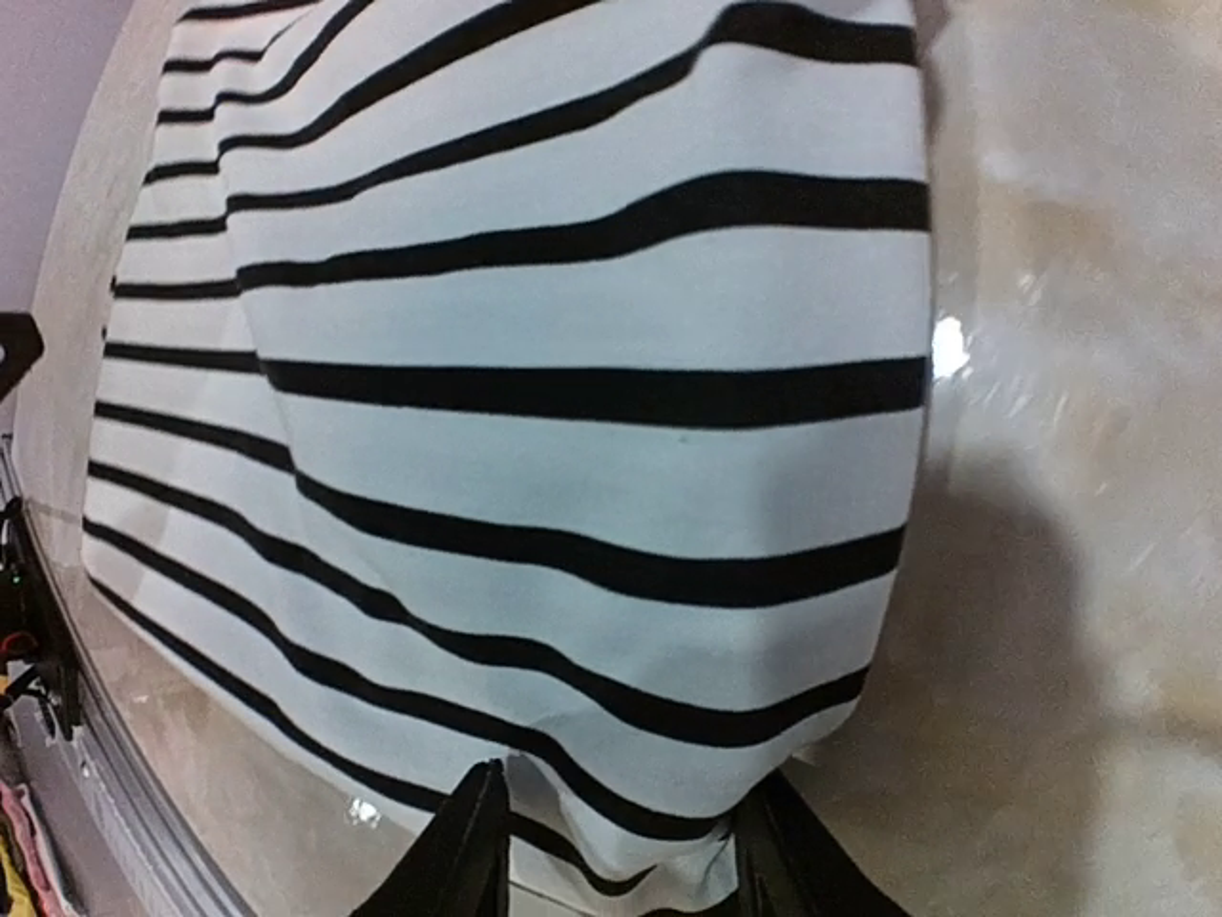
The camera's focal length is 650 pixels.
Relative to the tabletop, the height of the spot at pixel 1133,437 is zero centimetres.
